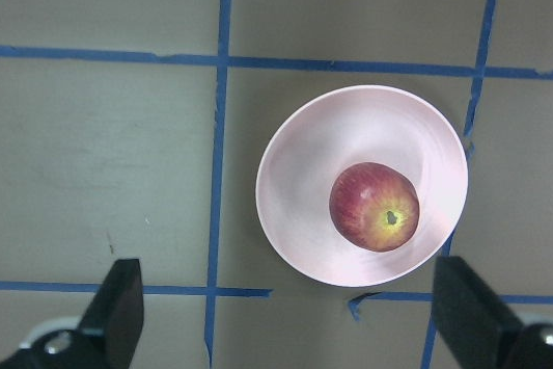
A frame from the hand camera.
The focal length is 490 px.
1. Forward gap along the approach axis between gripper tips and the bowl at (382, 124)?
305 mm
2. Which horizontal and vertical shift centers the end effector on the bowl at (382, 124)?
104 mm right, 4 mm up
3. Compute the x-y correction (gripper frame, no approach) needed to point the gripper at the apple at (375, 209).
87 mm right, 59 mm down
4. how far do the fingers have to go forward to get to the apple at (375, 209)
243 mm
